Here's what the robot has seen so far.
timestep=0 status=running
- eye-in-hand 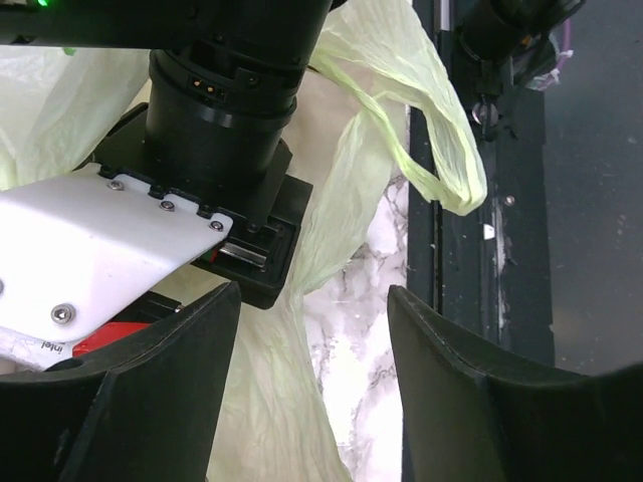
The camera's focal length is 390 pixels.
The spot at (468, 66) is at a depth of 17 in.
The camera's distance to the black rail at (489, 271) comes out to 16 in.
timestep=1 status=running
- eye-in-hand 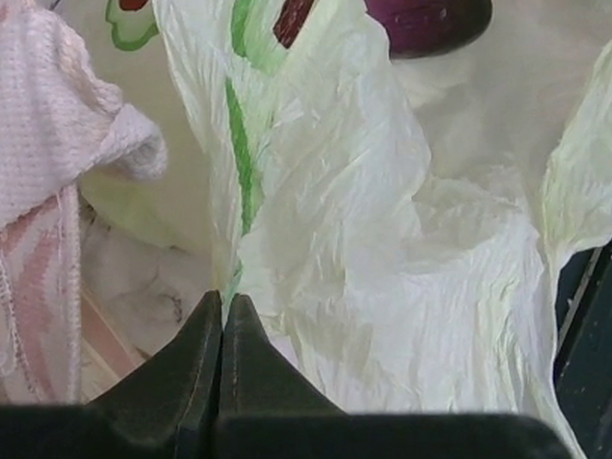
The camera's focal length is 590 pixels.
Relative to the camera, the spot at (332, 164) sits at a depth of 6 in.
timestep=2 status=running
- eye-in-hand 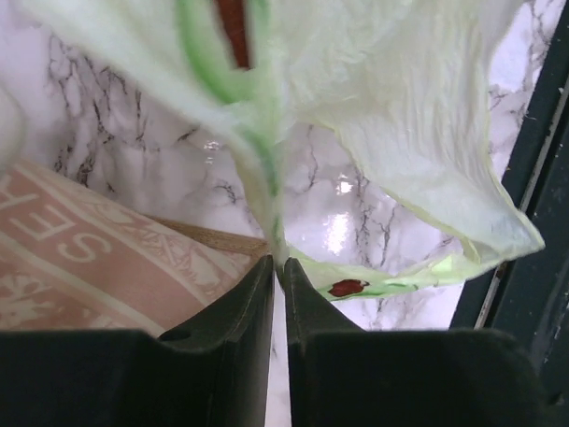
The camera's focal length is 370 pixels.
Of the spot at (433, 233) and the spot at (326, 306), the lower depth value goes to the spot at (326, 306).
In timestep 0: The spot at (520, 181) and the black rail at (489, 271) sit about 4 in from each other.
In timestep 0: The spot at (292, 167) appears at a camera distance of 15 in.
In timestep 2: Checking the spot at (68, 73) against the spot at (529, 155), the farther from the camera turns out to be the spot at (529, 155).
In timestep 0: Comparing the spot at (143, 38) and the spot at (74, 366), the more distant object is the spot at (143, 38).
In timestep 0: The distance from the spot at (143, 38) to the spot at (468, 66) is 16 in.
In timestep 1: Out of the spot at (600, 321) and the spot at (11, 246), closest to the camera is the spot at (11, 246).
